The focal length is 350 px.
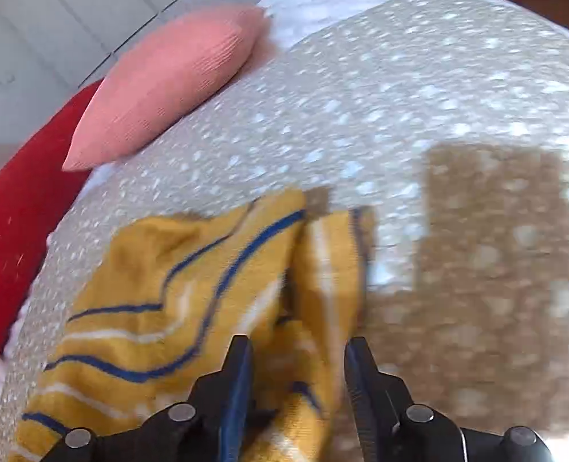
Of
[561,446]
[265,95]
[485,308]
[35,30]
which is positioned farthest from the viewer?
[35,30]

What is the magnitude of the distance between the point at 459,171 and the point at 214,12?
20.50 inches

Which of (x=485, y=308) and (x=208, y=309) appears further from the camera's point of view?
(x=208, y=309)

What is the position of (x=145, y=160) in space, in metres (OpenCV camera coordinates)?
(-0.216, -0.111, 0.510)

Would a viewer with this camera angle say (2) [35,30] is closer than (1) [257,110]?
No

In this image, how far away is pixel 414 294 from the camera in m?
0.16

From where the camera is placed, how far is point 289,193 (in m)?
0.22

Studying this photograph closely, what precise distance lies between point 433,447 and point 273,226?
151 mm

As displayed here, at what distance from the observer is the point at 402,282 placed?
167 mm

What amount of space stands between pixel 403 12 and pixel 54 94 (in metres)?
2.28

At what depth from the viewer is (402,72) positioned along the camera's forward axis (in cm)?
28.4

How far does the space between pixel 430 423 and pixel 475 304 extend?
3.50 inches

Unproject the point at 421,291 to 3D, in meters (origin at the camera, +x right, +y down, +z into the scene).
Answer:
(0.066, 0.029, 0.159)

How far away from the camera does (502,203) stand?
0.16m

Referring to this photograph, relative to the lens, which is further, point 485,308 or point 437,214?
point 437,214

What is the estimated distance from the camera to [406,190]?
0.661 feet

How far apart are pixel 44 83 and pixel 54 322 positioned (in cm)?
212.3

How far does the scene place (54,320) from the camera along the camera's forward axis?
0.40 meters

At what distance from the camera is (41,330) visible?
0.41 metres

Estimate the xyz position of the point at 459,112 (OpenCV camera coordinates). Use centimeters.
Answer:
(12.1, -8.5, 21.5)

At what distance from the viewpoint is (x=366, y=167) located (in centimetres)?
23.4

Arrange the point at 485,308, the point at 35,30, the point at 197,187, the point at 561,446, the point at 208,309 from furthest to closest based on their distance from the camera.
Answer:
the point at 35,30 → the point at 197,187 → the point at 208,309 → the point at 485,308 → the point at 561,446

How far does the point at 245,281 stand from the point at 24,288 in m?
0.65
